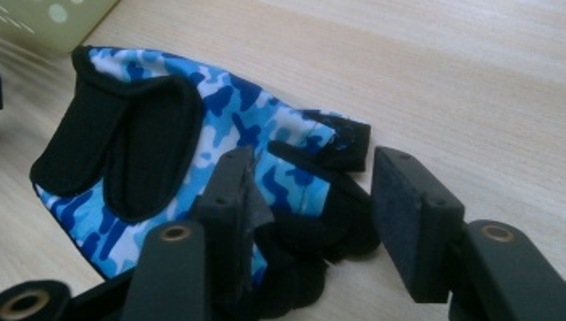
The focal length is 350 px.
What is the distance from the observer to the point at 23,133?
19.2cm

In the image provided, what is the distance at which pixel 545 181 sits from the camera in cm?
11.8

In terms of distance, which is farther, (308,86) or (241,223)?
(308,86)

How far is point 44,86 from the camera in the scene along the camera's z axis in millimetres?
204

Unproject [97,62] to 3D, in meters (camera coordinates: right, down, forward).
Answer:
(-0.073, -0.039, 0.136)

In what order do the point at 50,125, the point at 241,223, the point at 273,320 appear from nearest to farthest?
the point at 241,223 → the point at 273,320 → the point at 50,125

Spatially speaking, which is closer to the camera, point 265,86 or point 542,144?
point 542,144

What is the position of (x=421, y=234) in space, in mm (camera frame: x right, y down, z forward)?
(28, 15, 71)

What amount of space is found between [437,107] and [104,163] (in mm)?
131

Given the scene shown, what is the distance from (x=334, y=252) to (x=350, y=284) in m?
0.012

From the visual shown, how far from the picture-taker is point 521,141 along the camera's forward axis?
12.5cm

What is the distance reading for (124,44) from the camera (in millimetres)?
201

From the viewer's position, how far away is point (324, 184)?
0.367ft

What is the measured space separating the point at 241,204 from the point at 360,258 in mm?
64

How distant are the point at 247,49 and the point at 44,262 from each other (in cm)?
13.5

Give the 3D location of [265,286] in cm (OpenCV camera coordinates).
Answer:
(-0.5, 3.3, 9.4)

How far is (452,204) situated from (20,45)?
10.78 inches

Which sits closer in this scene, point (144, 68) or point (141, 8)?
point (144, 68)

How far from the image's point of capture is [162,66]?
0.129 metres

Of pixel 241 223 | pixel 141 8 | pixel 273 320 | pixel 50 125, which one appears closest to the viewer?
pixel 241 223

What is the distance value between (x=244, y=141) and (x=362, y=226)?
50 millimetres

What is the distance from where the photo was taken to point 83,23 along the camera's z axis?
20.4 cm

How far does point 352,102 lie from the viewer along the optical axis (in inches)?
5.84
